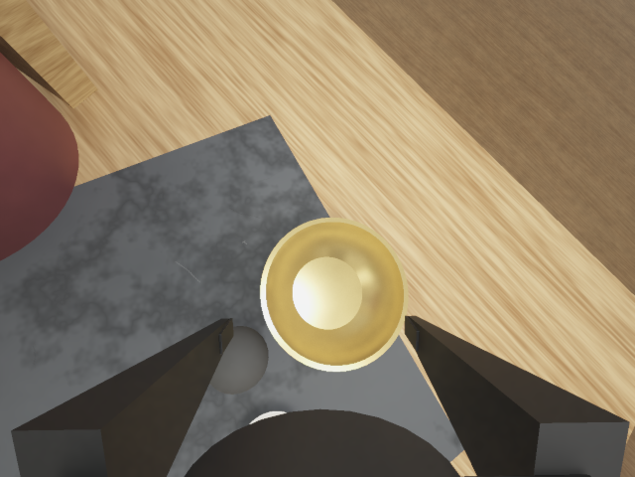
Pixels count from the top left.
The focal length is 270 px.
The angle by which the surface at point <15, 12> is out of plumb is 0 deg.
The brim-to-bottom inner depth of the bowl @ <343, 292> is 3 cm.
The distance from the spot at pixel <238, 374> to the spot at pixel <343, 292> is 10 cm.
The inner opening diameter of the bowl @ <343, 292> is 10 cm.
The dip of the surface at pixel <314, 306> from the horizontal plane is 0 deg.
